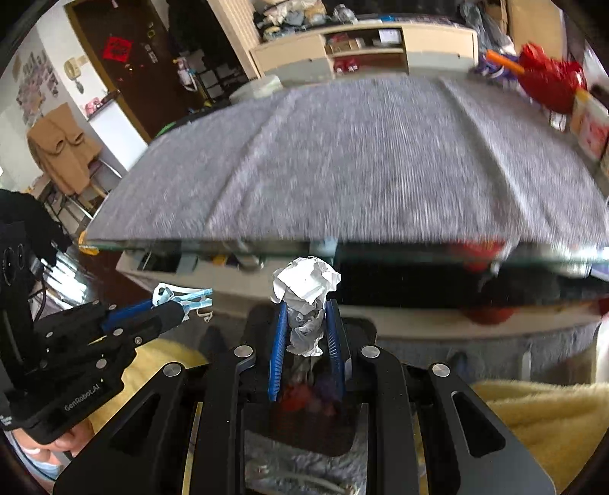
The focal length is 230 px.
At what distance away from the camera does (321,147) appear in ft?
0.86

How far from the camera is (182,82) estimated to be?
1616 millimetres

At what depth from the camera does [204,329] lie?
61.7 cm

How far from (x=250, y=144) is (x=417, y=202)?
25.3cm

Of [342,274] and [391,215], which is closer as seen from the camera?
[391,215]

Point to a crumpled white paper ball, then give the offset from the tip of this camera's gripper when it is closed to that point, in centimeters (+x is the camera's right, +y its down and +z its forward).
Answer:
[306, 286], offset (0.0, -1.9, -1.3)

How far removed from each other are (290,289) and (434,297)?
0.27 m

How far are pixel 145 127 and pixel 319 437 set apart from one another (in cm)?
227.2

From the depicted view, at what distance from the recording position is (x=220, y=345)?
574 mm

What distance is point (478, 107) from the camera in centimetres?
23.8

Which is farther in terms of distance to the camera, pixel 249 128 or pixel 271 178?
pixel 249 128

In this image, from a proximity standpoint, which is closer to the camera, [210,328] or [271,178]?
[271,178]

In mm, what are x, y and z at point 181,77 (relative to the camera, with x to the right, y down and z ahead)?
(-1172, -1660, 1558)

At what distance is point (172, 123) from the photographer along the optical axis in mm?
665

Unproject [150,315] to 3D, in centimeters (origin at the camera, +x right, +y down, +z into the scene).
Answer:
(-9.6, 4.0, 12.0)

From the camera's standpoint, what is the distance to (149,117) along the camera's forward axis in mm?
1516

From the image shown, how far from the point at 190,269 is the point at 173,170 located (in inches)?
7.70

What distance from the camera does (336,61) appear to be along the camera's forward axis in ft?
4.03
